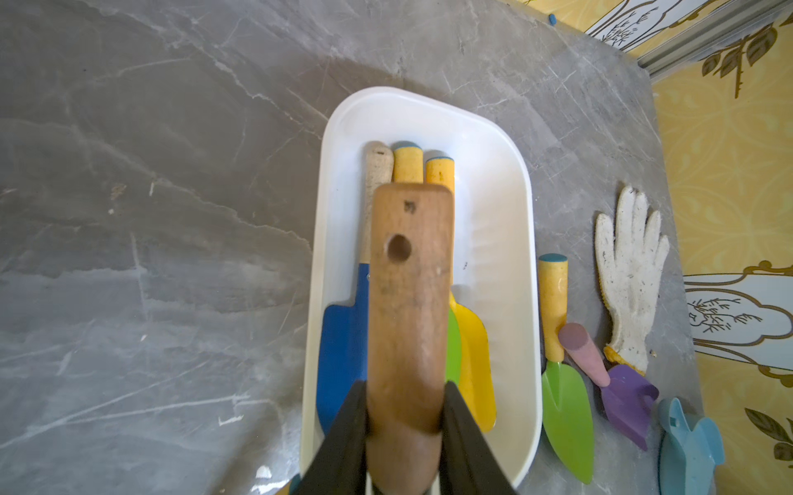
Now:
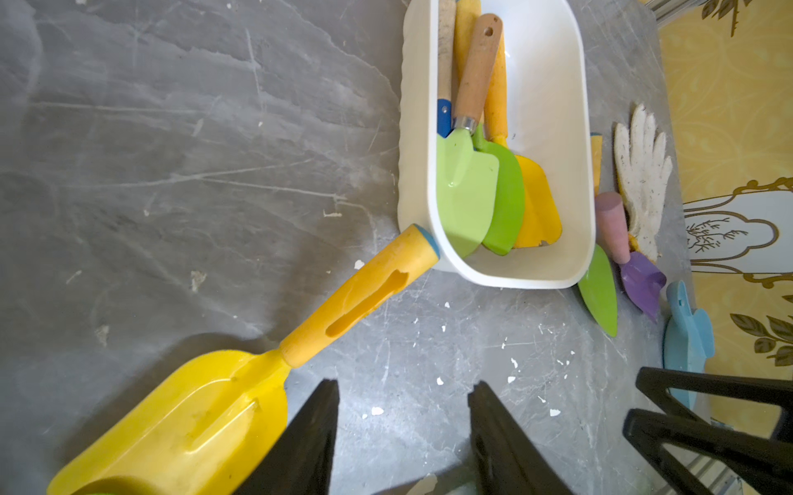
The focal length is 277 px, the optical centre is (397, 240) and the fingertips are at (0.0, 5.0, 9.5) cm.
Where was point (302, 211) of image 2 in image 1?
[191, 427]
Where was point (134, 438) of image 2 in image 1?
out of view
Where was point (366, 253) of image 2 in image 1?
[272, 455]
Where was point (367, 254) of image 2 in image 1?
[273, 455]
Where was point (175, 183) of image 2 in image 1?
[31, 437]
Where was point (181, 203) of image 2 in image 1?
[37, 459]
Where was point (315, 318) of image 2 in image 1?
out of view
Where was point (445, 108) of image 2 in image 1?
[368, 275]
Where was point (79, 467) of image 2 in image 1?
out of view
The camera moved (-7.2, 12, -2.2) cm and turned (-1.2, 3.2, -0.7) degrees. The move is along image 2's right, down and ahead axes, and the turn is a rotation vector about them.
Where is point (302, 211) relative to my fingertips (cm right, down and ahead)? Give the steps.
In image 1: (191, 427)
Lens distortion: small
With the camera's turn undone = (191, 427) rotated by (1.2, -3.2, 0.7) degrees = (167, 424)
Shift in y = 424 - 211 = 213 px
Pixels from centre = 424 - 240 = 184 px
Depth = (focal length * move down - pixels from centre * move ahead) / shift = (277 * 12 - 184 * (-2.2)) / 213 = (3324 - (-404.8)) / 213 = 3728.8 / 213 = 17.5 cm
Right of the camera = (x - centre x) * depth / focal length = (302 - 397) * 17.5 / 277 = -6.0 cm
Down from the camera = (y - centre y) * depth / focal length = (211 - 240) * 17.5 / 277 = -1.8 cm
Offset = (right, down, depth) - fingertips = (-6.0, -1.8, 17.5) - (0.0, 5.0, 9.5) = (-6.0, -6.8, 8.0) cm
Between the fingers? no
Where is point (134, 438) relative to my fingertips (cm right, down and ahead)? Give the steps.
In image 1: out of view, so can't triangulate
Depth by eye ~ 13.3 cm
Right of the camera ~ -12.7 cm
Down from the camera ~ 9.0 cm
Offset = (right, down, depth) - fingertips = (-12.7, 9.0, 13.3) - (0.0, 5.0, 9.5) = (-12.7, 4.0, 3.8) cm
Between the fingers? no
